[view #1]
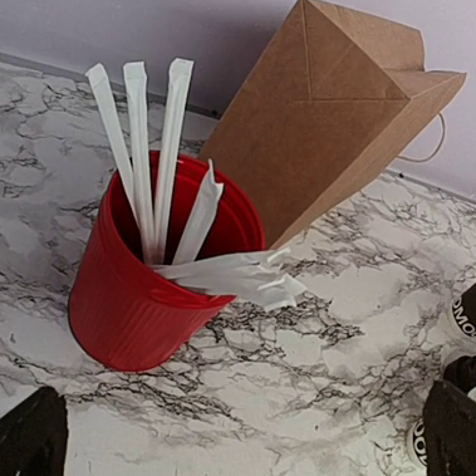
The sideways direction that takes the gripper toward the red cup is left.
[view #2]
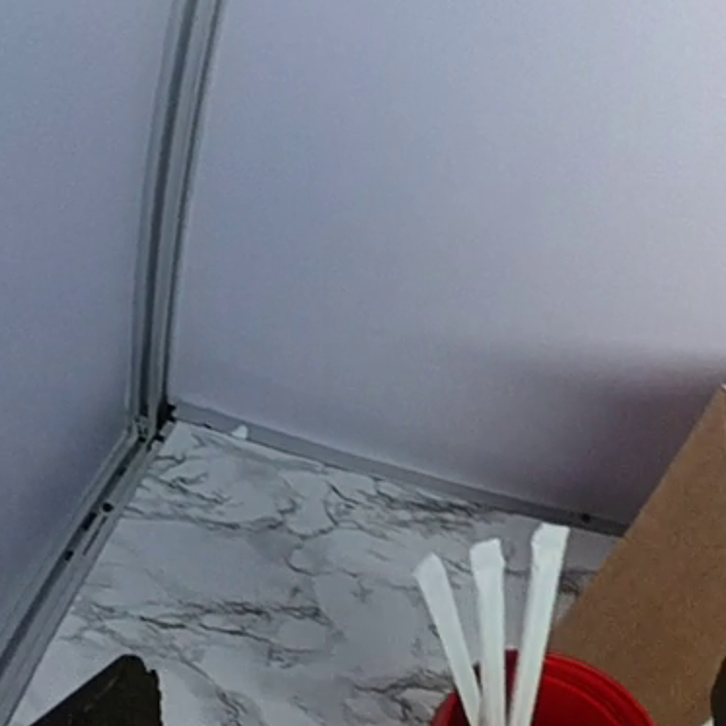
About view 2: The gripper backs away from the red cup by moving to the left.
